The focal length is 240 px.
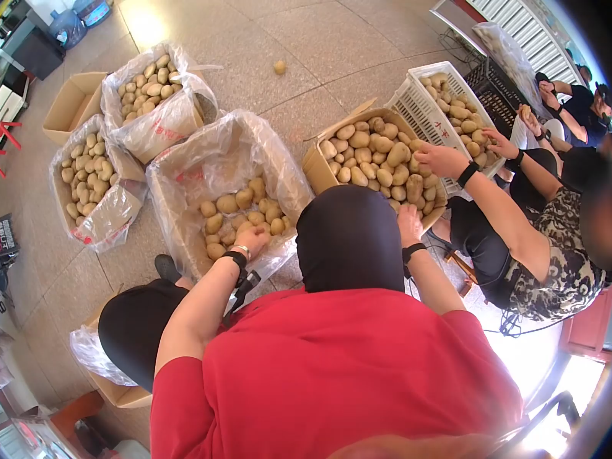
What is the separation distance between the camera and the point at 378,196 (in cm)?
34.8

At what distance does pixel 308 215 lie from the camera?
1.213ft

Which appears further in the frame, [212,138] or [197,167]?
[197,167]

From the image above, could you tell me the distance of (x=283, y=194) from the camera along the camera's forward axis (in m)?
0.59

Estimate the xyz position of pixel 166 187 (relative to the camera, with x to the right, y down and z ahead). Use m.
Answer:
(-0.381, -0.117, 0.558)

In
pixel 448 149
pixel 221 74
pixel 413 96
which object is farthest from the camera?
pixel 221 74

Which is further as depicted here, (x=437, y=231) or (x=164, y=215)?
(x=437, y=231)

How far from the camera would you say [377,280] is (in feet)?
1.14

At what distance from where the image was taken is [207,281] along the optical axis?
373 mm

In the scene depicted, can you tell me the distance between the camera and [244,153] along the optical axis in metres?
0.68

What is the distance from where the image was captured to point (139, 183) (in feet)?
2.08

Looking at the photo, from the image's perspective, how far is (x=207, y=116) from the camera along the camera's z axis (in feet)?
2.71

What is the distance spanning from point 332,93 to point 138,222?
94.8cm

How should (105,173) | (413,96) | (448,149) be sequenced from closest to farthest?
(448,149) < (105,173) < (413,96)

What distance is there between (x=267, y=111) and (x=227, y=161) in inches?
10.43

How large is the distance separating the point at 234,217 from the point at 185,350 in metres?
0.54

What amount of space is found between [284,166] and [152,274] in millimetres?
623

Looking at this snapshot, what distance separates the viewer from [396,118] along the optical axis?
68.6 cm

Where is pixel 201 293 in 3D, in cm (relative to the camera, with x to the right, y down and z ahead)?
(-16.8, 10.5, 34.6)

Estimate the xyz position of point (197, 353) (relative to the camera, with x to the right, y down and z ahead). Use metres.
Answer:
(-0.138, 0.164, 0.252)

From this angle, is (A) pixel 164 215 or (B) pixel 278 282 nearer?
(A) pixel 164 215

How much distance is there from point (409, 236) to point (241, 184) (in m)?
0.52

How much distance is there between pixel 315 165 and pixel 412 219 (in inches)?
12.18
